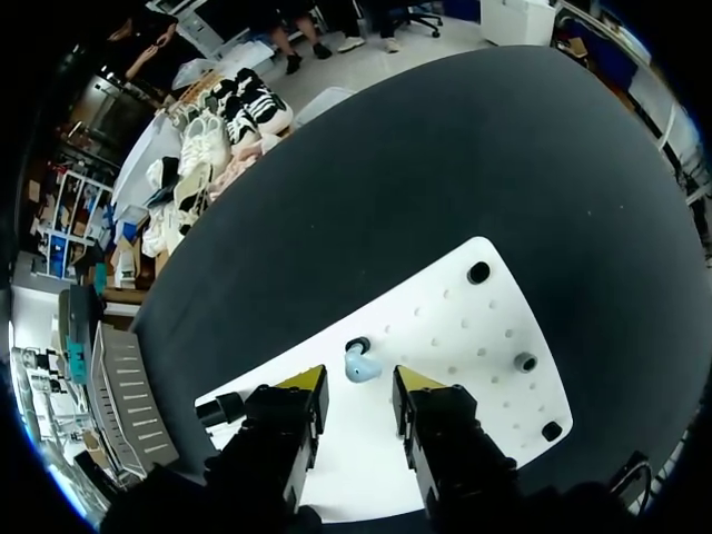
Q: Give an estimate of the distance between the board at (456, 335) and the light blue earbud at (358, 363). Tell me briefly.
A: 0.059 m or so.
Q: Could you estimate how far the board at (456, 335) is from the camera? Tell me briefly.
A: Depth: 0.124 m.
Q: How far from the camera would you say the light blue earbud at (358, 363) is? Tell me briefly.
A: 0.107 m, roughly.
